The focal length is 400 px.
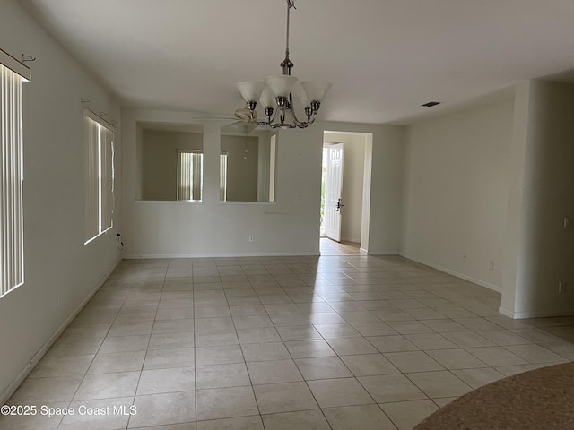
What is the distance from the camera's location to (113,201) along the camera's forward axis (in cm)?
572

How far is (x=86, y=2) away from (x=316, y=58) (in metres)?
1.80

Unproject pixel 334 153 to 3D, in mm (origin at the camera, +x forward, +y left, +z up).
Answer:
(9438, -1103, 1439)

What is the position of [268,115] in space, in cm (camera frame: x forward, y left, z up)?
(285, 13, 71)

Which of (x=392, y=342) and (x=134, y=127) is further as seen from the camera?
(x=134, y=127)

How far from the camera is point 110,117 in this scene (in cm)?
546

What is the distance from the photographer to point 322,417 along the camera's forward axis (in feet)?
7.48

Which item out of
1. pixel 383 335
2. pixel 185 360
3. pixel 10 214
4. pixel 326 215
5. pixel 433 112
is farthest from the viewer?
pixel 326 215

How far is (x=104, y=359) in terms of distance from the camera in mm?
2947

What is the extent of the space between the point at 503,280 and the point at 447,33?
2.71 m

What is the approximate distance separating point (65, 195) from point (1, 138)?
1.22 meters

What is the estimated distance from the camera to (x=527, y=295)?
13.6 ft

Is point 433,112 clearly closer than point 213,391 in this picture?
No

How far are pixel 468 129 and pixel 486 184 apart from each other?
889mm

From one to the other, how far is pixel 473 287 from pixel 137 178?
5.58 m

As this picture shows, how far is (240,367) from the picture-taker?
9.42 ft

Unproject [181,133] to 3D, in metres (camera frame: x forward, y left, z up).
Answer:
(9.02, 2.36, 1.84)

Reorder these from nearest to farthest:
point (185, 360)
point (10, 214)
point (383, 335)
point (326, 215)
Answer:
point (10, 214) → point (185, 360) → point (383, 335) → point (326, 215)

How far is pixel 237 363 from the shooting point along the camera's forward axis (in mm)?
2941

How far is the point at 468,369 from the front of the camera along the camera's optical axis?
2.94 m

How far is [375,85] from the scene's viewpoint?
14.5 feet

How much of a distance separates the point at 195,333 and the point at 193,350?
0.36m

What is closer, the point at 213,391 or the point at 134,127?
the point at 213,391
